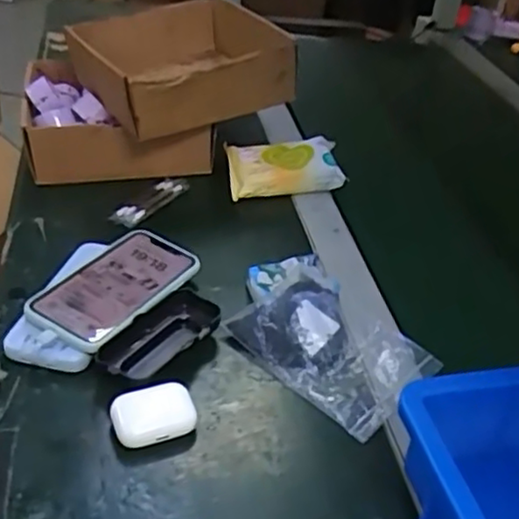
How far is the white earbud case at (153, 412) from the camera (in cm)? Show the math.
Edges: (112, 427), (194, 404)
Actual span across the view ~ 6.2 cm
Span in pixels = sqrt((194 - 112)**2 + (427 - 404)**2) = 85 px
Focal length ~ 660 px
Depth = focal length * actual span / span in pixels = 660 * 6.2 / 85 = 48.1 cm
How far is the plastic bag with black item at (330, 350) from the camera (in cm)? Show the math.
Edges: (251, 304), (392, 412)
Actual span across the view ~ 15.2 cm
Span in pixels = sqrt((392 - 251)**2 + (412 - 304)**2) = 178 px
Depth = focal length * actual span / span in pixels = 660 * 15.2 / 178 = 56.4 cm
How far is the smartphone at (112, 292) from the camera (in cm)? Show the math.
Edges: (55, 333), (173, 242)
Actual span across the view ~ 13.0 cm
Span in pixels = sqrt((173 - 55)**2 + (333 - 242)**2) = 149 px
Depth = focal length * actual span / span in pixels = 660 * 13.0 / 149 = 57.6 cm
